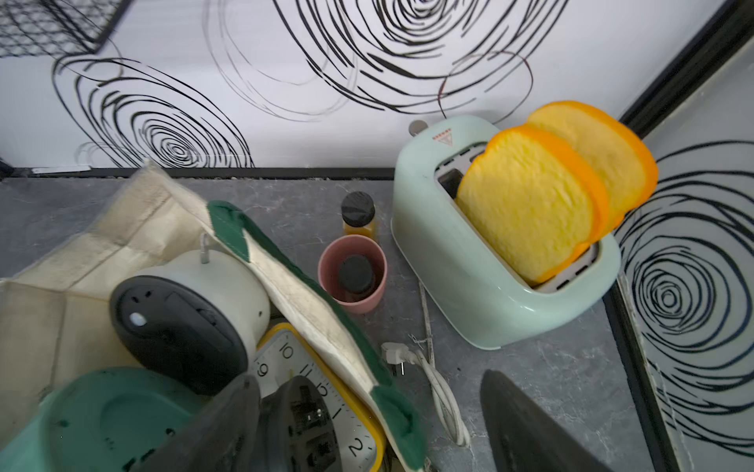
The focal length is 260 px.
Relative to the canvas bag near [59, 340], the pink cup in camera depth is farther.
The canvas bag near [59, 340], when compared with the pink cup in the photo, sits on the left.
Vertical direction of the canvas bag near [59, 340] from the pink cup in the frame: down
